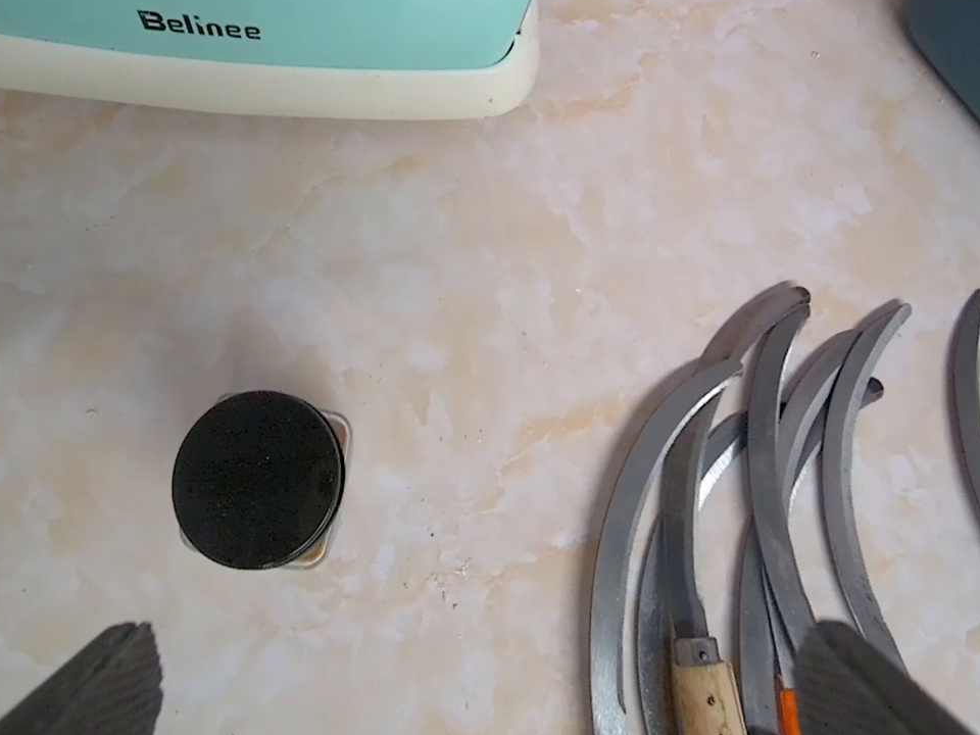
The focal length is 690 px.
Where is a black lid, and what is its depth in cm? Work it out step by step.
Pixel: (260, 463)
Edges: (173, 480), (343, 480)
Size in the image = 343 - 173 = 170 px
Physical size ≈ 4.2 cm
Distance from the camera = focal length · physical size / size in the image = 690 · 4.2 / 170 = 17.0 cm
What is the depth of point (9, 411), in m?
0.260
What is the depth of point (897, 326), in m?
0.339
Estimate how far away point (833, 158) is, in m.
0.365
